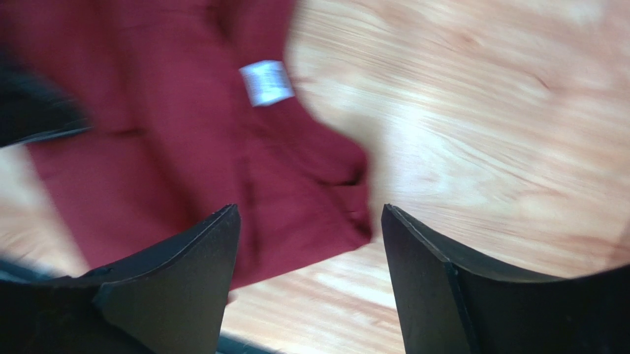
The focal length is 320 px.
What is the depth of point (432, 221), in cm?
22.1
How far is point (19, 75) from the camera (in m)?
0.167
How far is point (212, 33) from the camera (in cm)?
20.9
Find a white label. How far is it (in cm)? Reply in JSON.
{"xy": [265, 82], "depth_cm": 20.9}
